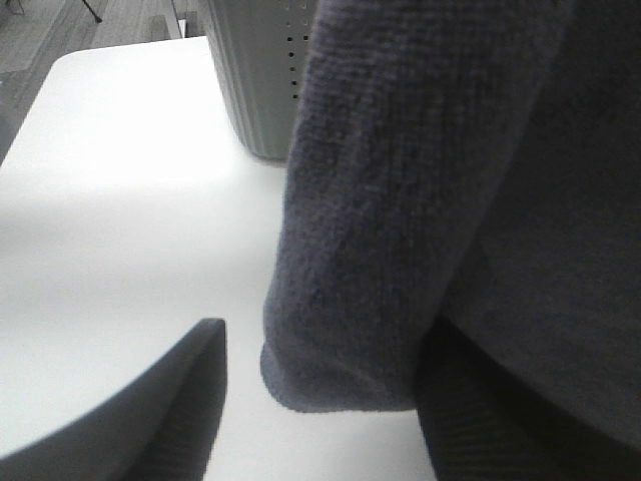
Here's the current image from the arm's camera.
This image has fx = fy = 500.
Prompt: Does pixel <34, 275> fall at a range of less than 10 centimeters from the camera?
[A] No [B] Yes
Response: [A] No

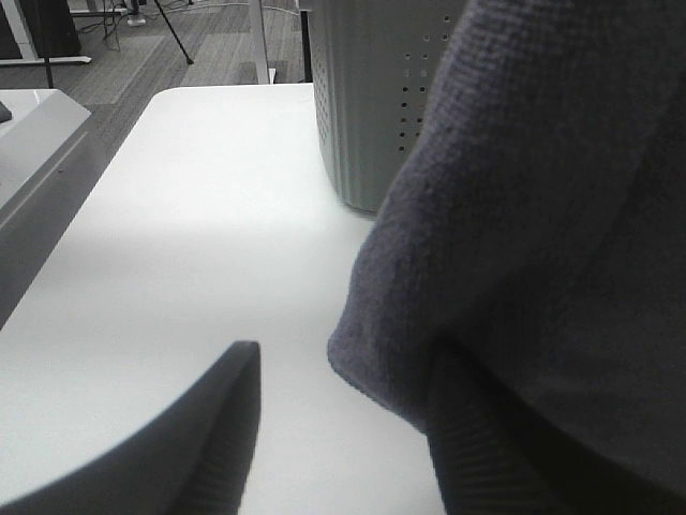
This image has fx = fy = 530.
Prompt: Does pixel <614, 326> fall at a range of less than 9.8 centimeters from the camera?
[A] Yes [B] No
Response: [B] No

